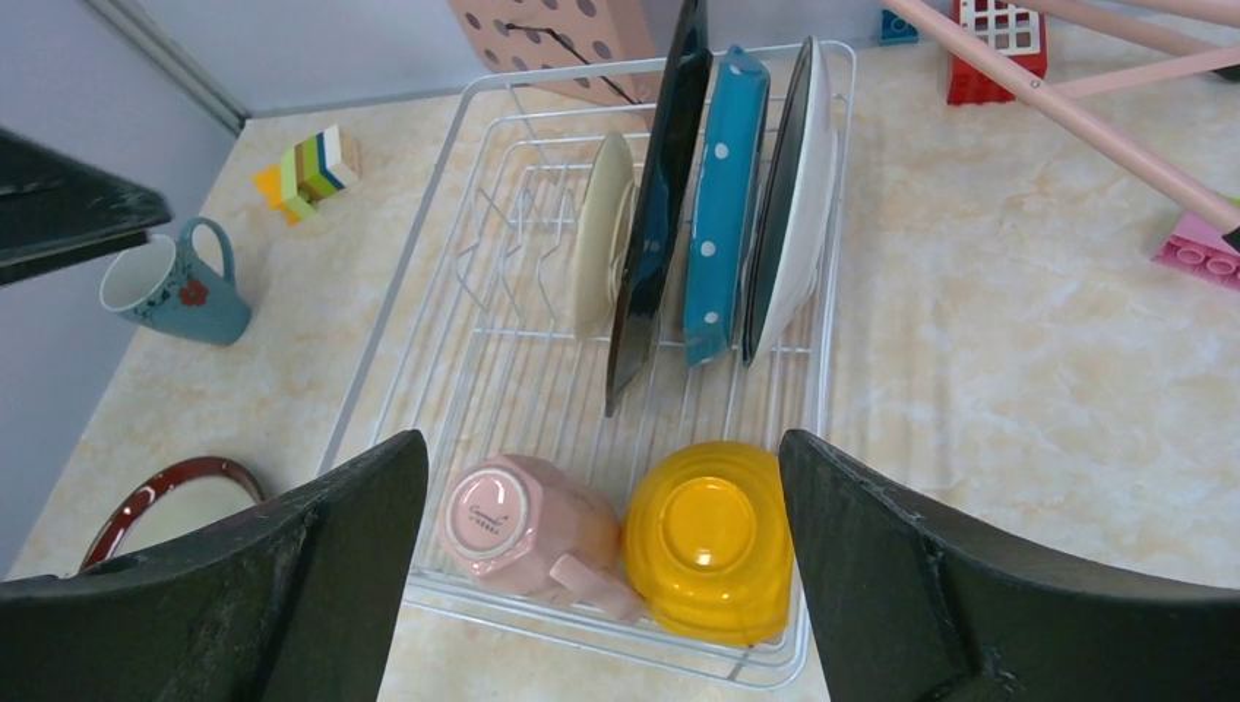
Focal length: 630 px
If the robot picked up the dish rack @ (480,373), it would carry it to the yellow bowl @ (708,540) by moving it to the right in the frame.
Looking at the image, the pink mug is positioned relative to the square black-rimmed plate @ (686,73) in this vertical direction: down.
Pushing the pink mug to the dish rack @ (480,373) moves it, in depth from the camera, farther
Pushing the dish rack @ (480,373) to the square black-rimmed plate @ (686,73) moves it, in depth from the camera, closer
Pushing the yellow bowl @ (708,540) to the dish rack @ (480,373) moves it, in depth from the camera, farther
